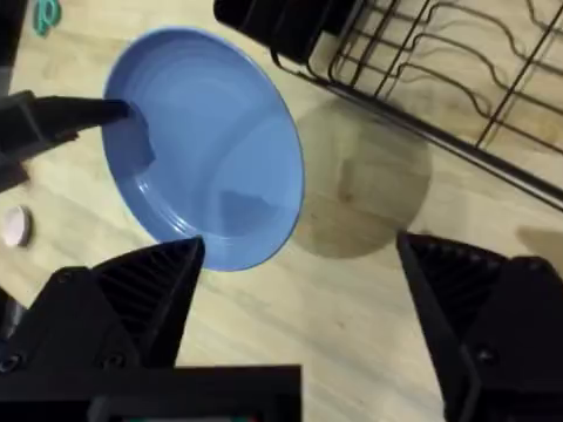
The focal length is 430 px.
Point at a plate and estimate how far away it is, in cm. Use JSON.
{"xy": [204, 154], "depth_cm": 32.1}
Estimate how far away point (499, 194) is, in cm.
37.1
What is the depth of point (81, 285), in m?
0.148
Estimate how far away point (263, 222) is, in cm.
30.2
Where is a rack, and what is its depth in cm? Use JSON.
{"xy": [517, 77], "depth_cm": 36.0}
